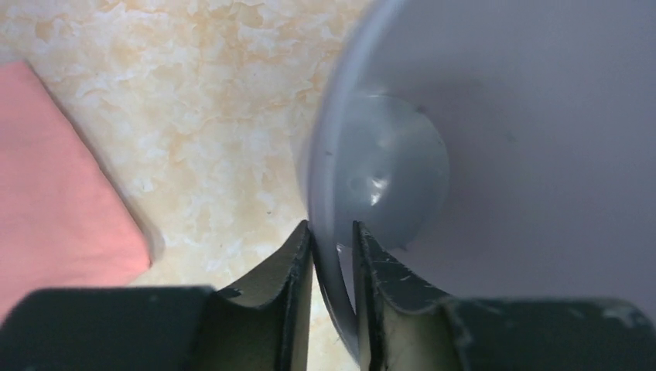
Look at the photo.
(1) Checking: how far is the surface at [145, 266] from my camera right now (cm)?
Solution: 33.6 cm.
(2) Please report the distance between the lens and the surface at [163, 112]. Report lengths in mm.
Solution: 356 mm.
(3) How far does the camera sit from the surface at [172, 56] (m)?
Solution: 0.357 m.
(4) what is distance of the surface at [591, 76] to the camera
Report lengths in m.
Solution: 0.204 m.
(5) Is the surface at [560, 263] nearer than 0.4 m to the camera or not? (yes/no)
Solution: Yes.
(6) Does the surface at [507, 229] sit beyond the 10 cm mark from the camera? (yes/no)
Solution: Yes.
